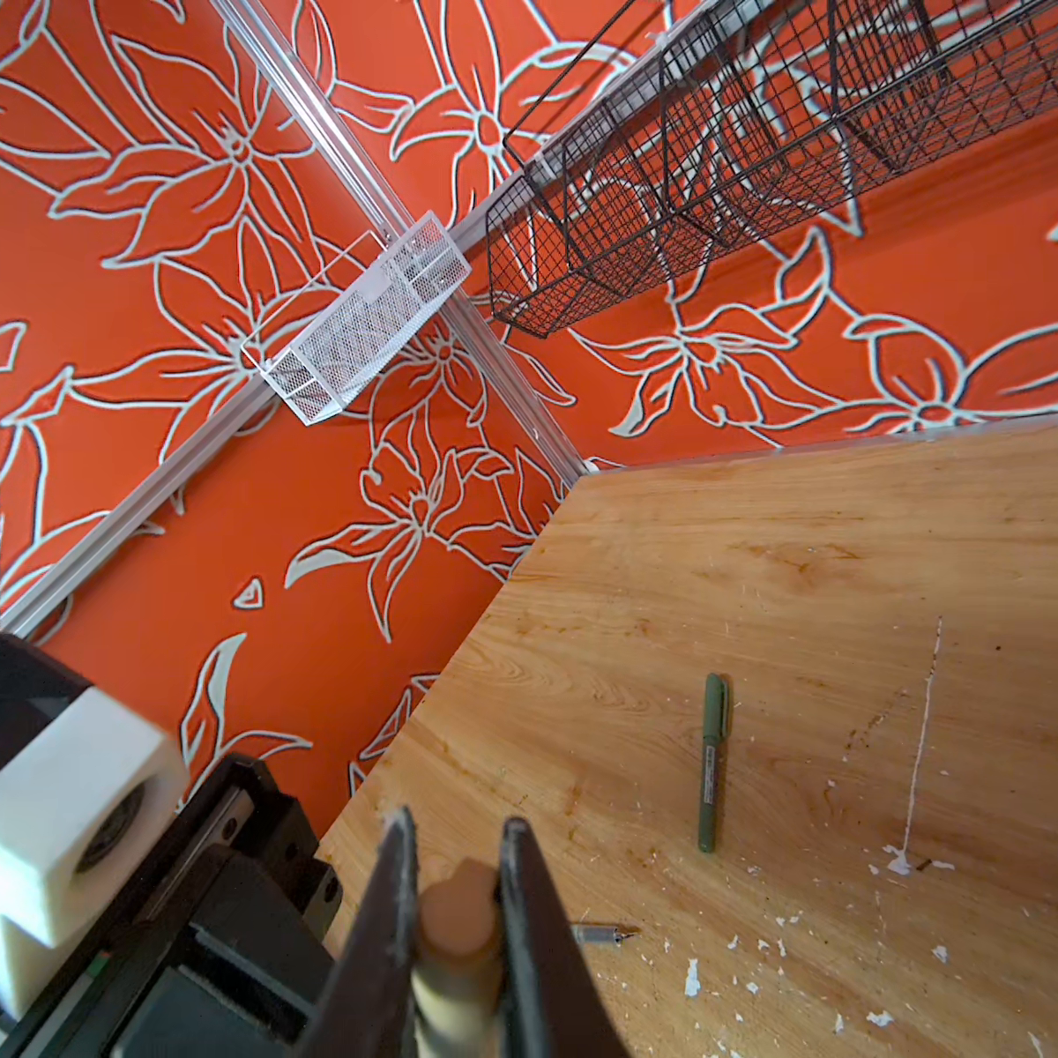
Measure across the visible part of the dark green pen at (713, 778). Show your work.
Actual size ≈ 13.2 cm
Endpoints: (709, 852), (719, 674)
Size in the image = √((719 − 709)² + (852 − 674)²) = 178 px
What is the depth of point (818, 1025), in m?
0.319
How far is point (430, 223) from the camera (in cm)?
73.8
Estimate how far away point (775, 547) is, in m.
0.581
